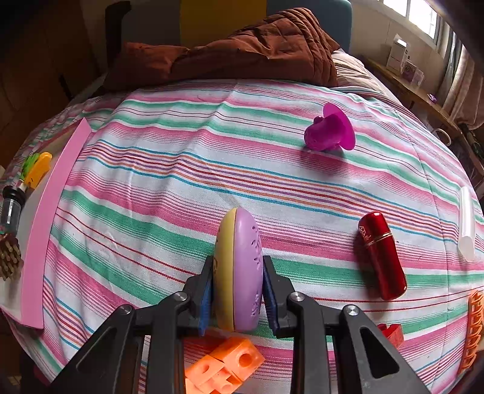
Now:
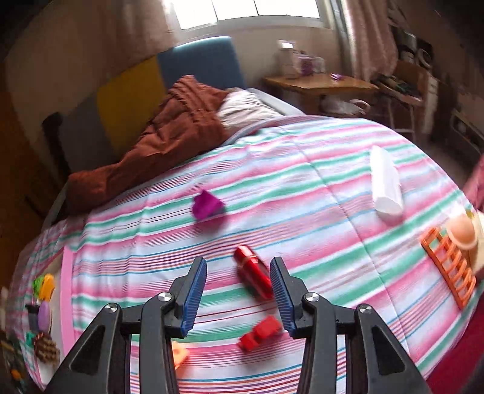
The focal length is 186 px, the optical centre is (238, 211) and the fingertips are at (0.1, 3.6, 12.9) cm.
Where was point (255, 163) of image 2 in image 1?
[374, 125]
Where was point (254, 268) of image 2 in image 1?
[390, 251]
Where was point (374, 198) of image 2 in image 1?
[462, 234]
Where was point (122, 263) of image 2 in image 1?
[164, 159]
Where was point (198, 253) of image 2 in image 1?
[303, 192]
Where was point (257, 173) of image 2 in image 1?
[375, 137]
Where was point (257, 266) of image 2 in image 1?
[394, 251]
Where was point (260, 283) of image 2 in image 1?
[389, 275]
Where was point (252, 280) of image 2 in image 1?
[379, 266]
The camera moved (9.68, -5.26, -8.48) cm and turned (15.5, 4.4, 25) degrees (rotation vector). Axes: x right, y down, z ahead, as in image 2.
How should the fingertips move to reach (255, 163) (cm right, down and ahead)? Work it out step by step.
Same point in image 1: (374, 125)
Lens distortion: too large to triangulate
Depth ≈ 34.5 cm
Right of the camera ≈ 3.3 cm
Down from the camera ≈ -9.1 cm
Offset = (right, down, depth) − fingertips = (3.3, -9.1, 34.5) − (0.1, 3.6, 12.9) = (3.2, -12.7, 21.6) cm
If I closed now, would that point be between the fingertips? no
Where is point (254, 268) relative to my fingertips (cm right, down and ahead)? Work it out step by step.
Same point in image 1: (390, 251)
Lens distortion: too large to triangulate
Depth ≈ 19.1 cm
Right of the camera ≈ 1.8 cm
Down from the camera ≈ 6.0 cm
Offset = (right, down, depth) − fingertips = (1.8, 6.0, 19.1) − (0.1, 3.6, 12.9) = (1.7, 2.4, 6.2) cm
If I closed now, would that point be between the fingertips? no
